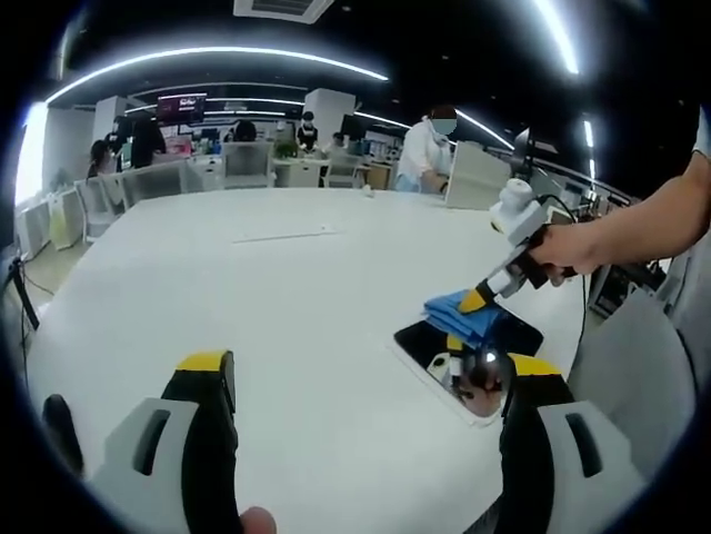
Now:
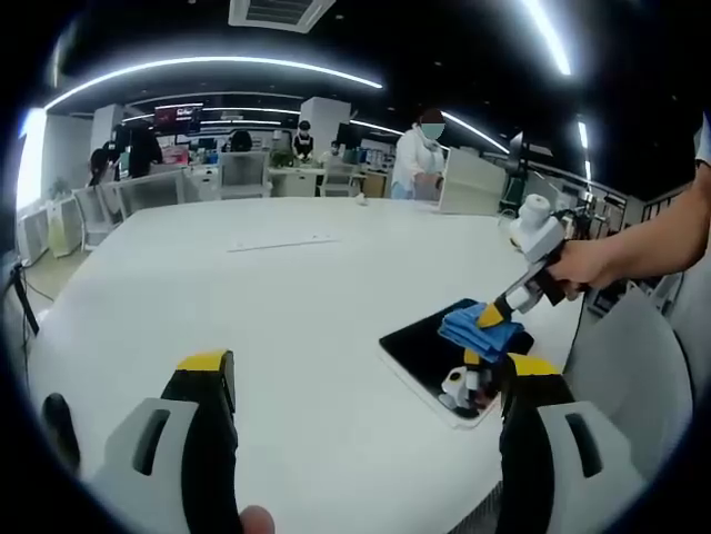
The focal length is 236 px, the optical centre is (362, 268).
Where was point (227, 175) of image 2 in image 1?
[230, 165]
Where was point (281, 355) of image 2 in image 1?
[290, 351]
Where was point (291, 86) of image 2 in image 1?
[296, 77]
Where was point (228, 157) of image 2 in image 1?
[231, 147]
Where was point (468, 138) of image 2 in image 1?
[474, 133]
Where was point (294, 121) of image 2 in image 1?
[298, 112]
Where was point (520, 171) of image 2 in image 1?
[525, 168]
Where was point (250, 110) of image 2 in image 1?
[254, 101]
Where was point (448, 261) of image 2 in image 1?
[455, 256]
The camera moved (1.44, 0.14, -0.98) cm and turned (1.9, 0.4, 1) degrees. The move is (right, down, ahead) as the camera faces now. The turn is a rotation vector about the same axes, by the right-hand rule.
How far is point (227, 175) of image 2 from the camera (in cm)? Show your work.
In image 1: (230, 165)
Lens distortion: too large to triangulate
Depth by eye ~ 125.2 cm
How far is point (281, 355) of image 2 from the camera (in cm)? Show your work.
In image 1: (290, 351)
Lens distortion: too large to triangulate
Depth by eye ~ 27.5 cm
